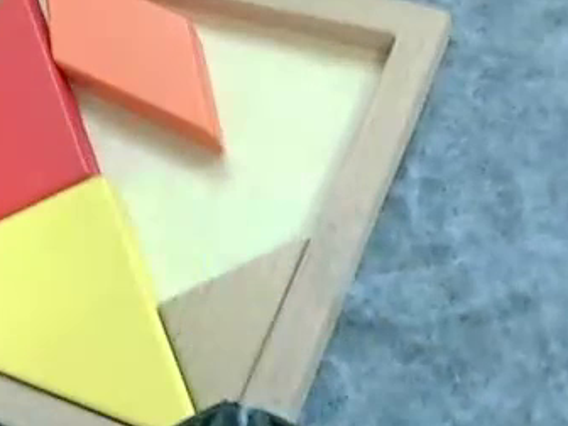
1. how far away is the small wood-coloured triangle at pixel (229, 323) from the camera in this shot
6.0 inches.
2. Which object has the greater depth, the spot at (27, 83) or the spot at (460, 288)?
The spot at (27, 83).
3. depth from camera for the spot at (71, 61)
7.3 inches.
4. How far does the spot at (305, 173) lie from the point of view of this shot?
6.7 inches.
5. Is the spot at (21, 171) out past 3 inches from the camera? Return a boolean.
True
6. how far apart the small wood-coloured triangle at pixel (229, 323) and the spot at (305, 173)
1.5 inches.
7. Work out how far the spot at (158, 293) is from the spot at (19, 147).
1.9 inches.
